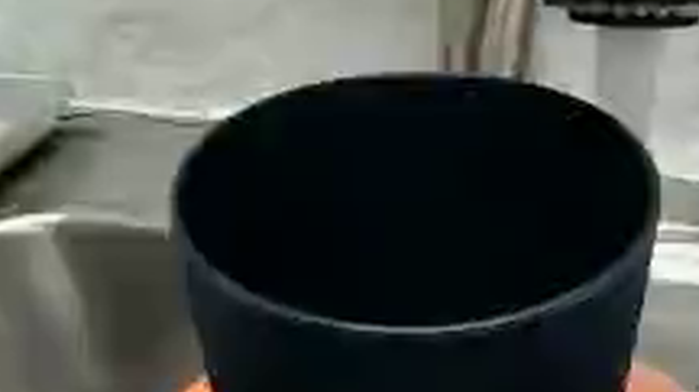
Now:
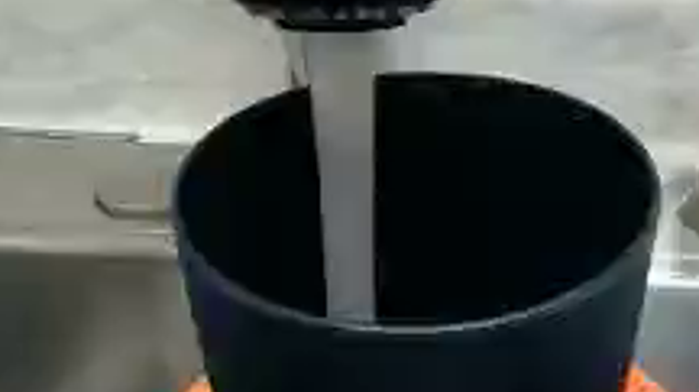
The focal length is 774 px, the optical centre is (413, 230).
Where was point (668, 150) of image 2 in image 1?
out of view
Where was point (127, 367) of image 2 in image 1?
hidden
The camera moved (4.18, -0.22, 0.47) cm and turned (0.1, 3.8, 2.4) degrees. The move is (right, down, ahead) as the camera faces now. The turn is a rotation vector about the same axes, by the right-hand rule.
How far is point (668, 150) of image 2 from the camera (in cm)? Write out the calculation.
Same point in image 1: out of view, so can't triangulate
Depth by eye ≈ 42.8 cm
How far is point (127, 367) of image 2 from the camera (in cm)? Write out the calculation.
Same point in image 1: hidden, so can't triangulate
Depth by eye ≈ 39.3 cm
